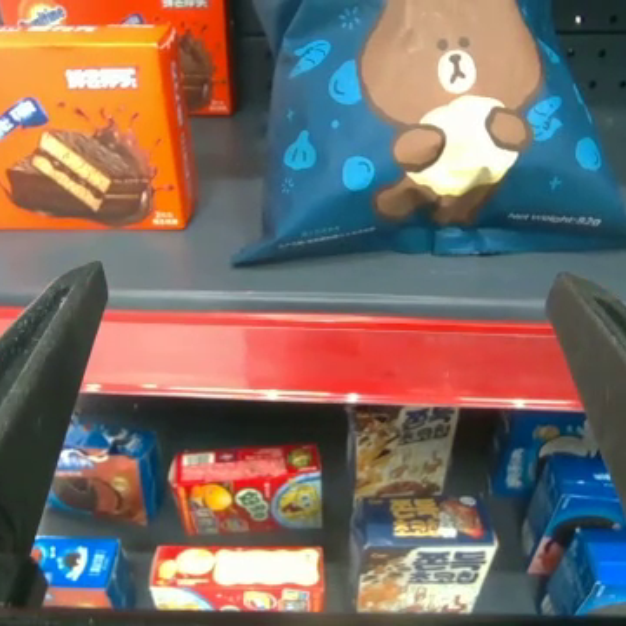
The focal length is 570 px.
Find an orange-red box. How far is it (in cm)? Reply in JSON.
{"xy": [206, 579], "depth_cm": 50.3}
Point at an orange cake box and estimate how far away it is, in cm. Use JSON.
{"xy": [16, 129], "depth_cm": 28.9}
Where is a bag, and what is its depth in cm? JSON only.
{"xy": [433, 155], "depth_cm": 25.5}
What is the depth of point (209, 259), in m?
0.304
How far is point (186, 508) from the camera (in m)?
0.611
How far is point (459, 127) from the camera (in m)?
0.252
